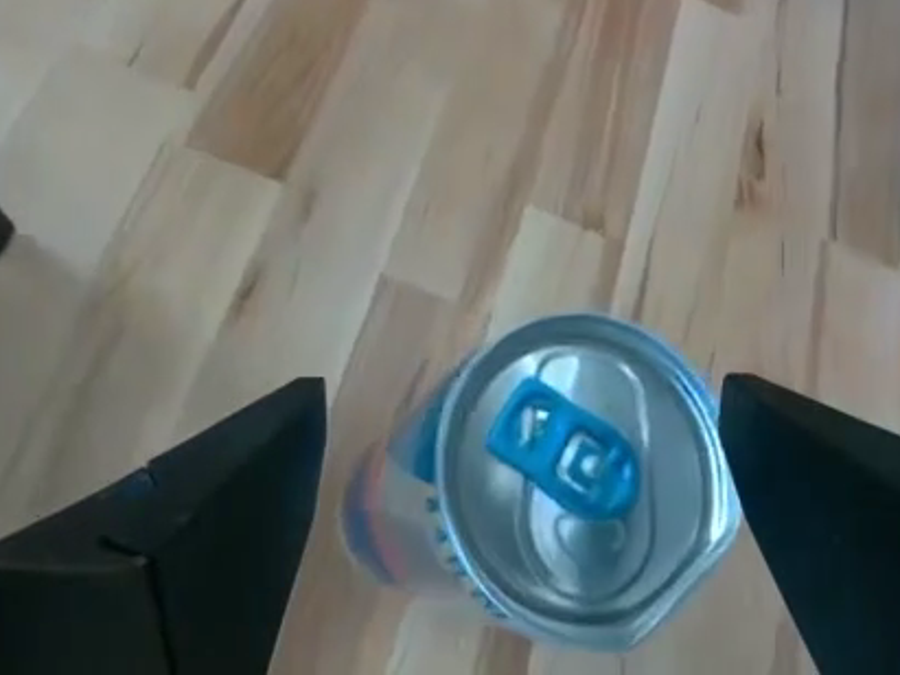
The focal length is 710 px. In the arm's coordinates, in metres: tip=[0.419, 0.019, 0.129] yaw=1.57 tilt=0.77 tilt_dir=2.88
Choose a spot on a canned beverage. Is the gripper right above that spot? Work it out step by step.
Canned beverage: at (539, 502)
Where the gripper would land: (521, 416)
Offset right in the picture ≈ 0.003 m
Offset up in the picture ≈ -0.013 m
Picture right, in the arm's axes = (cos(yaw), sin(yaw)) = (cos(1.57), sin(1.57)) = (0.001, 1.000)
Picture up, in the arm's axes = (-sin(yaw), cos(yaw)) = (-1.000, 0.001)
Move = offset right * picture right + offset up * picture up = 0.003 * (0.001, 1.000) + (-0.013) * (-1.000, 0.001) = (0.013, 0.003) m
Goal = tip + move = (0.419, 0.019) + (0.013, 0.003) = (0.432, 0.022) m
Length of the move = sqrt(0.013^2 + 0.003^2) = 0.013 m
Lined up (within 0.02 m)? 0.013 < 0.02, so yes
